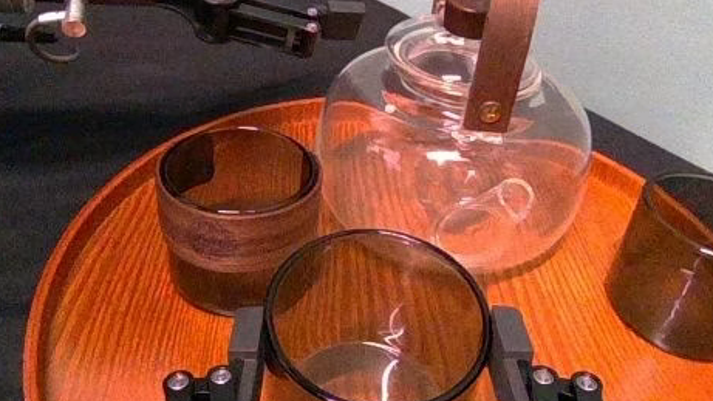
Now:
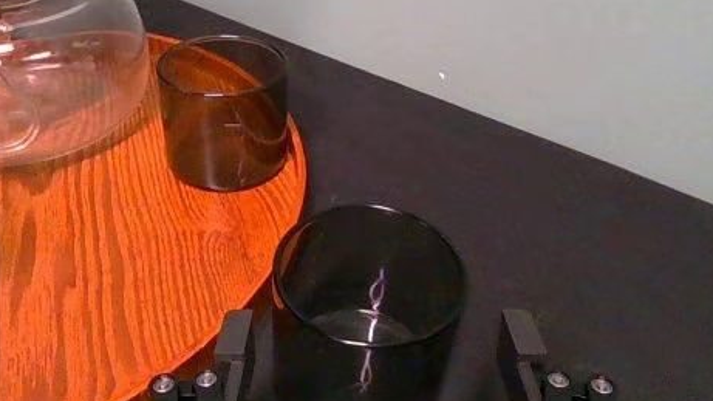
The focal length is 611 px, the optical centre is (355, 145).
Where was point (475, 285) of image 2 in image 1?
out of view
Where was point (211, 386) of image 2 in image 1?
on the gripper
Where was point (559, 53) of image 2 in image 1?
out of view
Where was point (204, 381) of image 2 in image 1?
on the gripper
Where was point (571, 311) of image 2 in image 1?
out of view
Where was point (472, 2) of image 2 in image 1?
out of view
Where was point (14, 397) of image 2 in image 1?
out of view
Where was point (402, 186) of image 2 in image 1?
out of view
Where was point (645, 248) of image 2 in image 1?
out of view
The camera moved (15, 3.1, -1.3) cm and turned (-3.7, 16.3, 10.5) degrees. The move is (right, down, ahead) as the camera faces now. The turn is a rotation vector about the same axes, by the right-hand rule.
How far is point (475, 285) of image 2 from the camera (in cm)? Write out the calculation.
Match in image 1: out of view, so can't triangulate
Estimated depth: about 28.6 cm
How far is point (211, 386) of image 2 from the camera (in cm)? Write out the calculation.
Match in image 1: it moves with the camera, so can't triangulate
Estimated depth: about 14.9 cm
